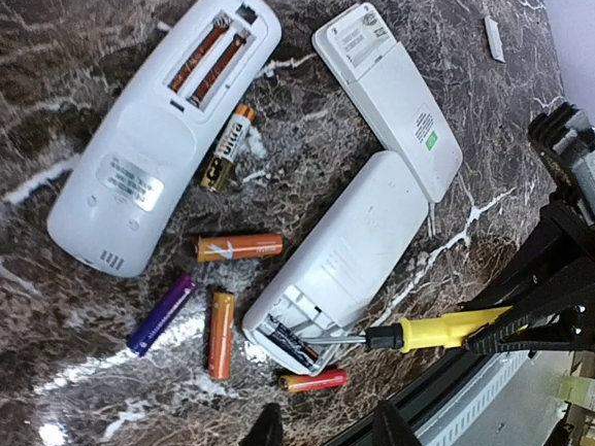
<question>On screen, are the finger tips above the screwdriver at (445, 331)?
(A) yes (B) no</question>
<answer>B</answer>
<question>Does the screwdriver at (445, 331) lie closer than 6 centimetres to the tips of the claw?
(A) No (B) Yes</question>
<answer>A</answer>
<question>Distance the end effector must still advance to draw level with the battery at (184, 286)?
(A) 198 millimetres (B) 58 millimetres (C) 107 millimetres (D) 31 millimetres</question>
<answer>B</answer>
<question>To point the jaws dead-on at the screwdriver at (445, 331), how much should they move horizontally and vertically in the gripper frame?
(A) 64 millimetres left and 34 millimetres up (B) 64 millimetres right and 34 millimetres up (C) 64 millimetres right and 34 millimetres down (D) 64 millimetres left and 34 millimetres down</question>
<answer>C</answer>
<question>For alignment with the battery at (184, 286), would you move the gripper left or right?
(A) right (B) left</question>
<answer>B</answer>
